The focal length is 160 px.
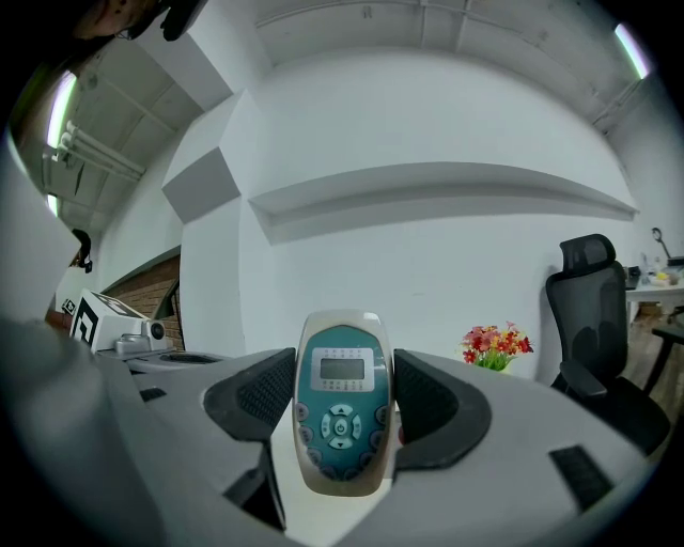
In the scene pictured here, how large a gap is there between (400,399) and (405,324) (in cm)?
53.7

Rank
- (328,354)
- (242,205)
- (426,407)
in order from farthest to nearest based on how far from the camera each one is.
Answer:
(242,205)
(328,354)
(426,407)

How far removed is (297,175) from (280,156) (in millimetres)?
148

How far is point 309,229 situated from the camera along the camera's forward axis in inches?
26.08

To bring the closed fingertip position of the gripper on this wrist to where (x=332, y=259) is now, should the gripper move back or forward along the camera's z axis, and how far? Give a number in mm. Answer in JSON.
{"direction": "forward", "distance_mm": 525}

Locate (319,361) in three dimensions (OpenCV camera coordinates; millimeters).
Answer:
(-14, 49, 82)

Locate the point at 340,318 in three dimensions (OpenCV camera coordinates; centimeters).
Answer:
(-0.3, 2.9, 9.7)

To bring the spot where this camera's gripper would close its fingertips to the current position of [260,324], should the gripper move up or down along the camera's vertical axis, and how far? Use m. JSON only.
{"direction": "down", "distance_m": 0.138}

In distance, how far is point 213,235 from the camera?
51.9 cm

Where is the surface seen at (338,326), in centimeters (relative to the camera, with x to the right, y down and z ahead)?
(-0.4, 3.3, 9.5)

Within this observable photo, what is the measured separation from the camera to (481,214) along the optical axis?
0.552 metres

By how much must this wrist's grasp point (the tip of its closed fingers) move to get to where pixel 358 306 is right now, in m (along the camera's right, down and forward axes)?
(0.059, 0.074, 0.489)

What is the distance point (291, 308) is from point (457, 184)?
2.937ft

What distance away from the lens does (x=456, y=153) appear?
1.433 feet

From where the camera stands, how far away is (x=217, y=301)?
48.2cm

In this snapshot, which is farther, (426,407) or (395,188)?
(395,188)

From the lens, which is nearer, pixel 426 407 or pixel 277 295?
pixel 426 407

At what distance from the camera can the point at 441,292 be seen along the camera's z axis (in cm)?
55.0

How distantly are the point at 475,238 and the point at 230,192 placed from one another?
0.986 meters

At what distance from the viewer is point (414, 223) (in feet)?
1.954

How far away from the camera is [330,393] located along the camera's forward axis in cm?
7.1

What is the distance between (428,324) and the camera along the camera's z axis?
21.43 inches

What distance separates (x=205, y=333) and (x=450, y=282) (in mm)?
960

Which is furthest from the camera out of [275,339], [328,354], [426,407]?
[275,339]

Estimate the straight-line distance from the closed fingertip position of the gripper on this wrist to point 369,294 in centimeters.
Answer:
49.9

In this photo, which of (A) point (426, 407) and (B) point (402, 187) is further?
(B) point (402, 187)

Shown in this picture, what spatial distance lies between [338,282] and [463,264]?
499mm
